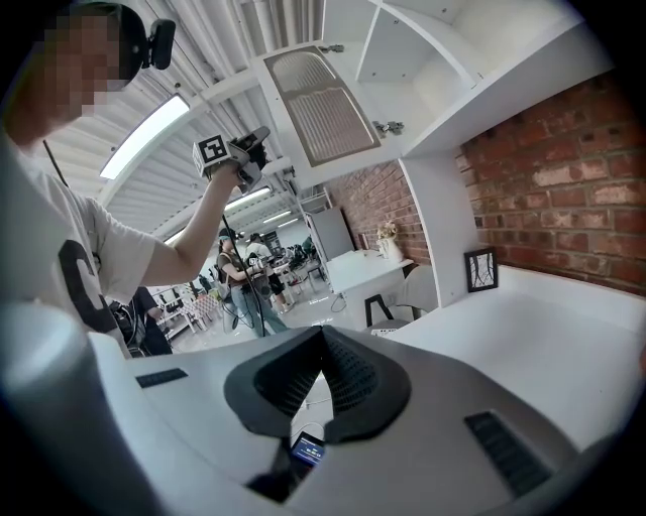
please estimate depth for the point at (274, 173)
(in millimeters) Approx. 3254 millimeters.
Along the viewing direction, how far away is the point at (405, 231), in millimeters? Approx. 1015 millimeters.
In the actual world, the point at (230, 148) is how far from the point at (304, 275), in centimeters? Approx. 367.5 centimeters.
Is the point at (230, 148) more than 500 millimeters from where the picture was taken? Nope.
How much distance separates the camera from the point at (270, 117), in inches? Approx. 62.5 inches.
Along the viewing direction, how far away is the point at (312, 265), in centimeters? Approx. 383.0 centimeters.
